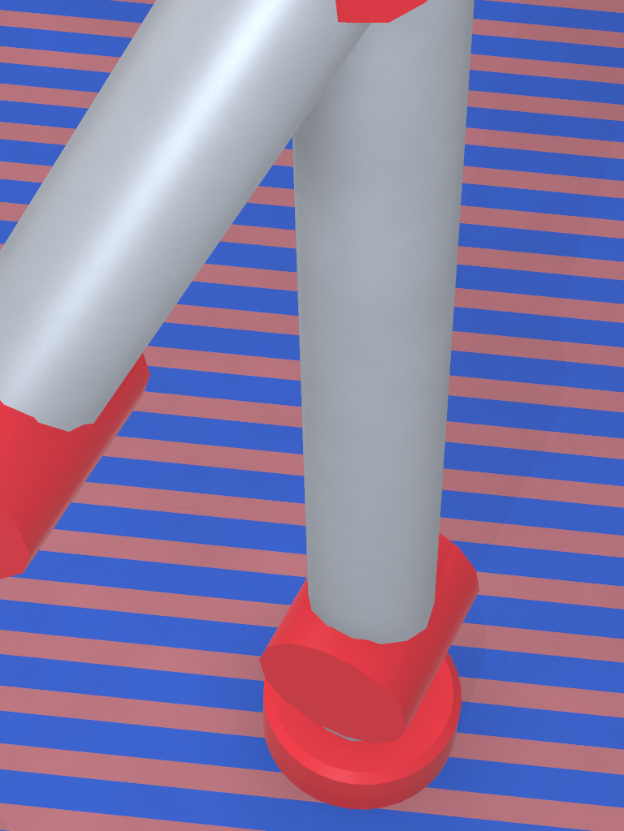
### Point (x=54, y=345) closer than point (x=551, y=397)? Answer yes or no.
Yes.

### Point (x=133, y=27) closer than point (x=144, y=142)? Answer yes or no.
No.

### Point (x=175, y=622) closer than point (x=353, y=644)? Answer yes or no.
No.

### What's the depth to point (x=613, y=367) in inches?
41.2 in.

